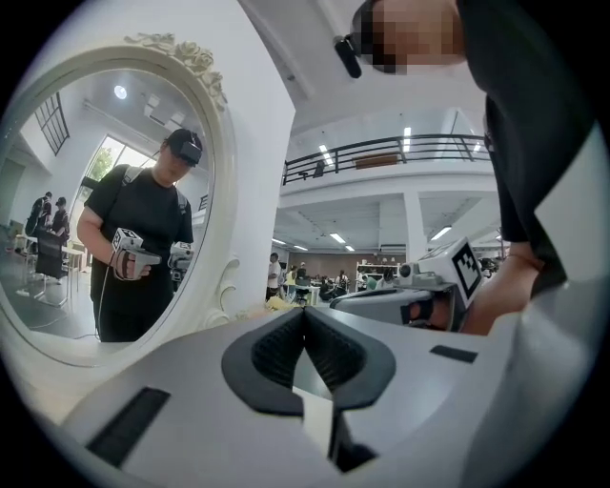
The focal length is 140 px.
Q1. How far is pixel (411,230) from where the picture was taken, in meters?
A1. 1.71 m

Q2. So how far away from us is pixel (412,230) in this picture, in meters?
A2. 1.70 m

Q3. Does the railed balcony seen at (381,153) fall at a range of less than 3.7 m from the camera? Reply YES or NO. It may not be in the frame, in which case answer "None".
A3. YES

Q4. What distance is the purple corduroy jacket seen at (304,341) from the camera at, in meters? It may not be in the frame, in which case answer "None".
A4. None

